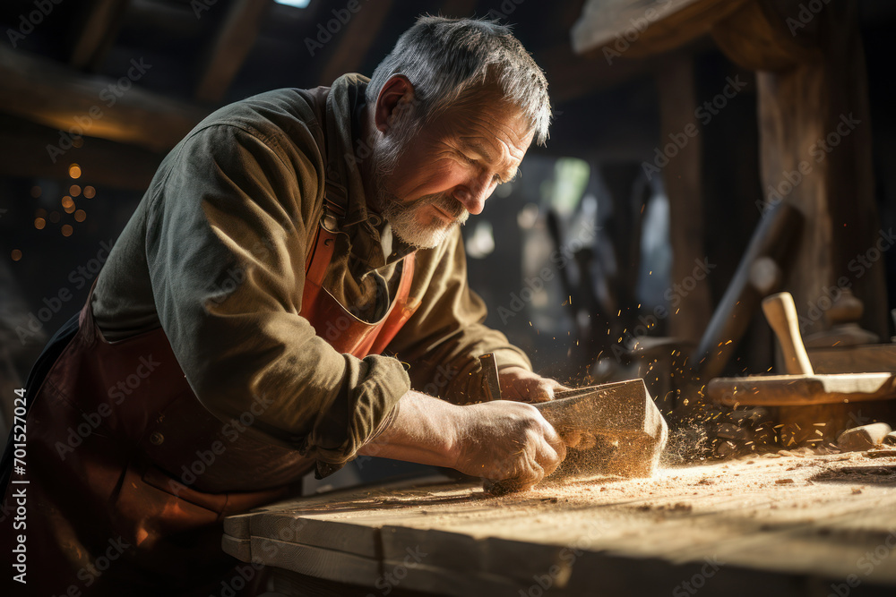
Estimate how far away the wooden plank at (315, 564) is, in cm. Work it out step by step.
Opposite edges: (250, 547), (379, 576)
Real size ≈ 24.9 cm
Size in pixels = √((379 - 250)² + (576 - 547)²) = 132 px
Focal length ≈ 650 px
Depth = focal length · real size / size in pixels = 650 · 24.9 / 132 = 122.6 cm
